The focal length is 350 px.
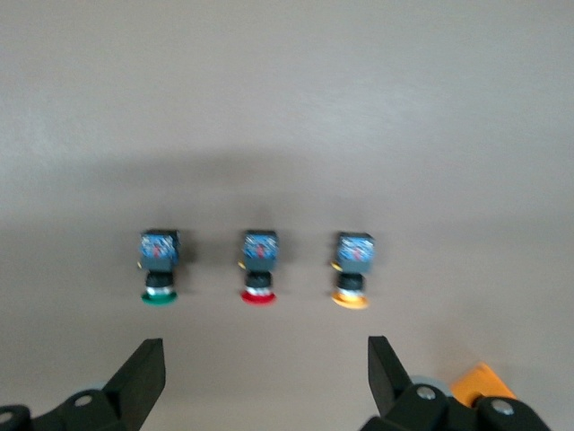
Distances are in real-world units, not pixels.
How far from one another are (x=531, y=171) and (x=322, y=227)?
9.14 inches

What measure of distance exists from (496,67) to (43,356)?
60.4cm

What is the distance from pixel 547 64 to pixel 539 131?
6.6 cm

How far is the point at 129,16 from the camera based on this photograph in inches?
13.22

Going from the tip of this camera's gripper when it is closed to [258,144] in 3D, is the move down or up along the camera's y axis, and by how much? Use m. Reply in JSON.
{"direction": "up", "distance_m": 0.136}

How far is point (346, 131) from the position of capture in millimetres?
360

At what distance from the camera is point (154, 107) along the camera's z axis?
0.355 metres

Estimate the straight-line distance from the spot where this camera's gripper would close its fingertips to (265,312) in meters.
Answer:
0.248

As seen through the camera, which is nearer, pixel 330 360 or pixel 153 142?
pixel 153 142

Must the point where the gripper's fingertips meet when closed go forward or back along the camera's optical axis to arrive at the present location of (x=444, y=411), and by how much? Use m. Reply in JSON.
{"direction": "back", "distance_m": 0.067}

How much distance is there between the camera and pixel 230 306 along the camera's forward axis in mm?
404

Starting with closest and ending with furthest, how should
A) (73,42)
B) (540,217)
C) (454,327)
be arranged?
(73,42)
(540,217)
(454,327)

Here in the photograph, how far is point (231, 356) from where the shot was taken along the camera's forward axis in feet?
1.371

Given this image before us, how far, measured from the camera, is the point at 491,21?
1.106ft

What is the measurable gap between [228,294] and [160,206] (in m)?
0.125

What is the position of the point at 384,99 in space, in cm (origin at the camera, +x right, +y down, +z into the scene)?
(9.7, -12.0, 35.3)

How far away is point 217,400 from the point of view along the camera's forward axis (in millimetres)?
431

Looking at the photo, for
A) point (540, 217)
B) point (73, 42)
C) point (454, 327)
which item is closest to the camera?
point (73, 42)

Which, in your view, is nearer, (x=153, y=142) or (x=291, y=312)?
(x=153, y=142)

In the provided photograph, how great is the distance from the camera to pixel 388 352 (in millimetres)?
131

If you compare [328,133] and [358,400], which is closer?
[328,133]

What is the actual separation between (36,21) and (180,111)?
6.30 inches

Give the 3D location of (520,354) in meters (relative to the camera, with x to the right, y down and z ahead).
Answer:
(0.281, 0.167, 0.417)

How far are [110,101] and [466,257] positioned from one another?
420mm

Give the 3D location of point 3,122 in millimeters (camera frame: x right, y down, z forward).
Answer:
(-298, -98, 358)

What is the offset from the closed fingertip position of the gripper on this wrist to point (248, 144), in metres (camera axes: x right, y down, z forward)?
(-0.031, -0.136, 0.200)

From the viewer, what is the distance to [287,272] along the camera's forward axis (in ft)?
1.294
